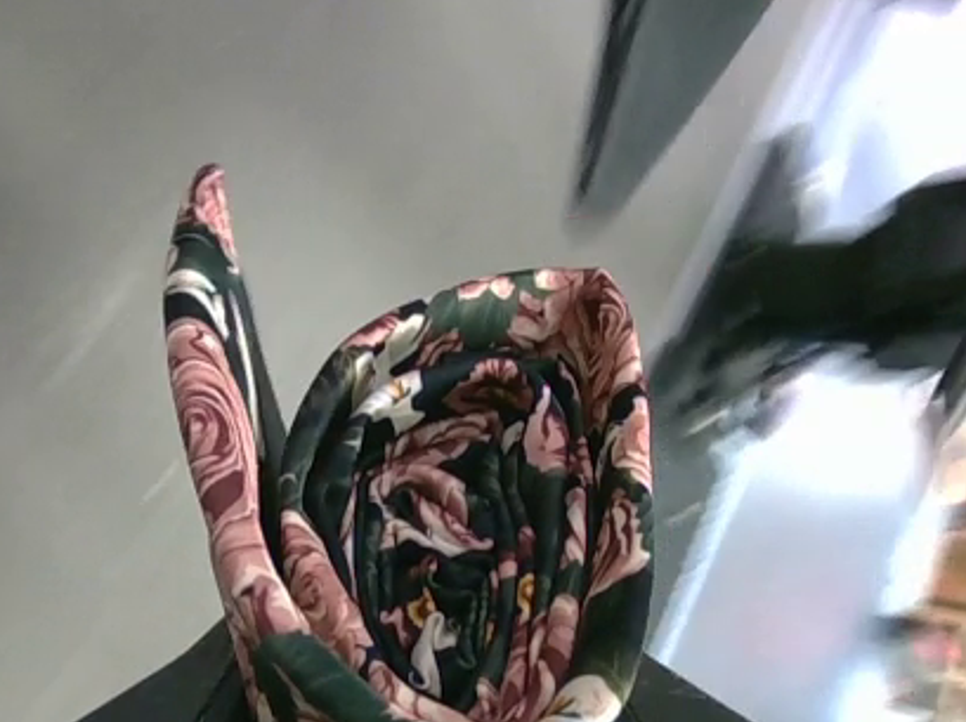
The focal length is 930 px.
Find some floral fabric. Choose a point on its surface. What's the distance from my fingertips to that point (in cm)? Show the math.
Where the fingertips would meet: at (421, 604), depth ≈ 14.9 cm
Floral fabric: at (433, 553), depth ≈ 11.8 cm
Forward = object depth - fingertip depth = 11.8 - 14.9 = -3.1 cm
Right of the fingertips ≈ 0.1 cm
Down from the fingertips ≈ -1.0 cm
Distance = √(forward² + right² + down²) = √((-3.1)² + 0.1² + (-1.0)²) = 3.3 cm
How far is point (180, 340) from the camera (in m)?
0.100
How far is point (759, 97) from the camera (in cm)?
50.3
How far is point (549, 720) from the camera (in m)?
0.090
